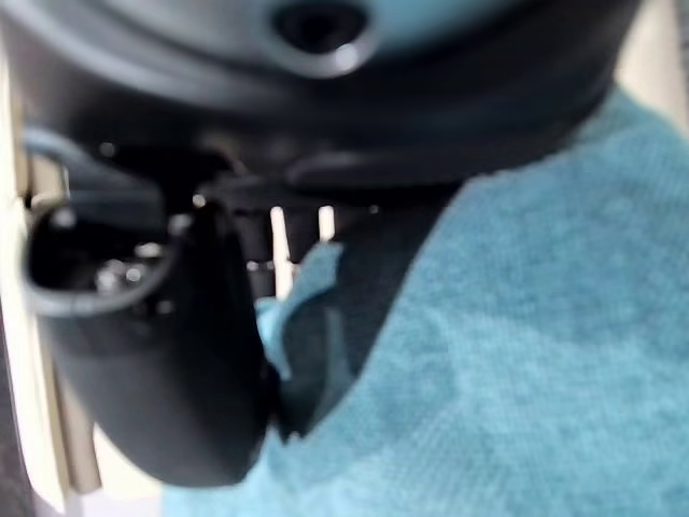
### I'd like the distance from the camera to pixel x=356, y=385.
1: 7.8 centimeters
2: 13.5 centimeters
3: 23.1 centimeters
1: 7.8 centimeters

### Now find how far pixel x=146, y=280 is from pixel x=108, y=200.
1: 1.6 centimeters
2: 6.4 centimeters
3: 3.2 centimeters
1: 1.6 centimeters

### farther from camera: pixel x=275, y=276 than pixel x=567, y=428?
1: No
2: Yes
2: Yes

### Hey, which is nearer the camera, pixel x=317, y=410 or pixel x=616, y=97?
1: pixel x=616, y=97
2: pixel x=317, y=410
1: pixel x=616, y=97

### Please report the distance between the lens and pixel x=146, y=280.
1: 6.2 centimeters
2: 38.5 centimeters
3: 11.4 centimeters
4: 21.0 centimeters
1: 6.2 centimeters

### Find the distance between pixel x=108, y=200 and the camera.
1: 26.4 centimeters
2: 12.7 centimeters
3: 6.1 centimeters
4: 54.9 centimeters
3: 6.1 centimeters

